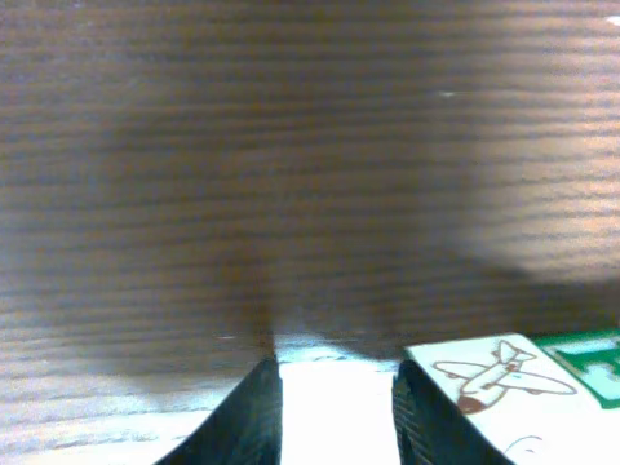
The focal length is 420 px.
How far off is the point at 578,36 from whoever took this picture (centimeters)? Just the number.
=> 9.1
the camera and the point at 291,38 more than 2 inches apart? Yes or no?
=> Yes.
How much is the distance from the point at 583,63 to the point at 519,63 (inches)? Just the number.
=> 0.6
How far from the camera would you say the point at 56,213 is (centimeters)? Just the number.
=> 9.1
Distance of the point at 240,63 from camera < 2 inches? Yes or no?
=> No.
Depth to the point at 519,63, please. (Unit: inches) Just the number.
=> 3.6
